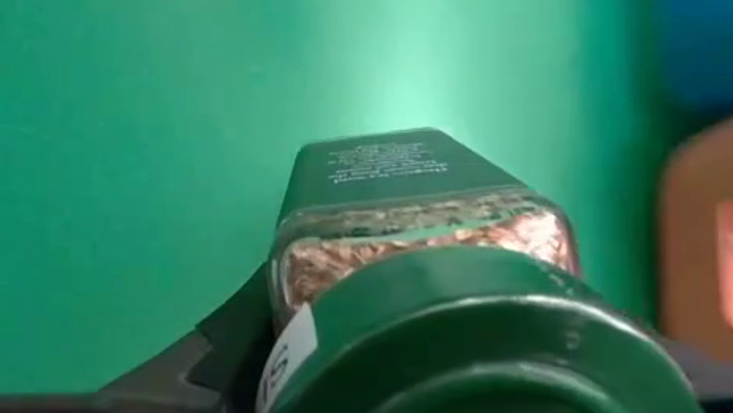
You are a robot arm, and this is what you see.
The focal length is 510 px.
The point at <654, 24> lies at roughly 26 cm from the camera.
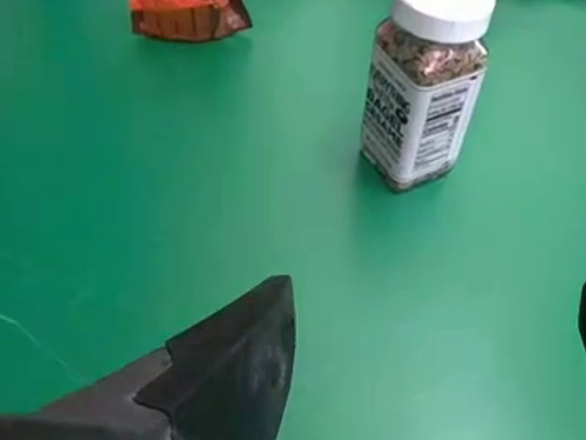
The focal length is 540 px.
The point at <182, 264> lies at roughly 26 cm from the camera.
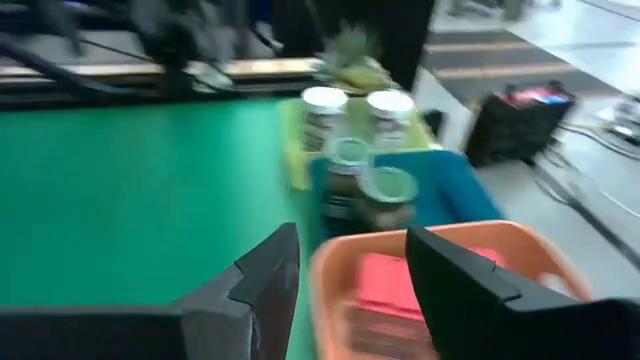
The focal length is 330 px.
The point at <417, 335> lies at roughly 23 cm from the camera.
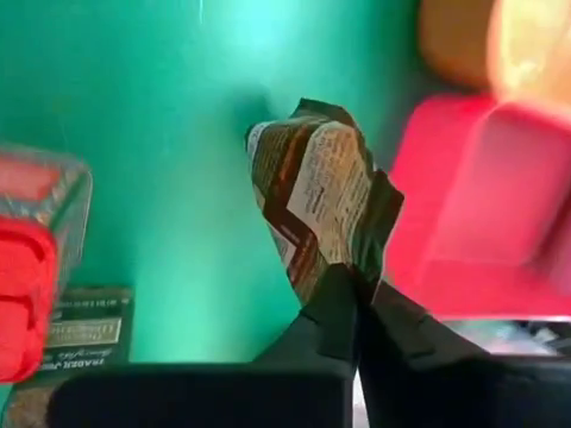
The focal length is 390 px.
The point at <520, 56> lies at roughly 24 cm from the camera.
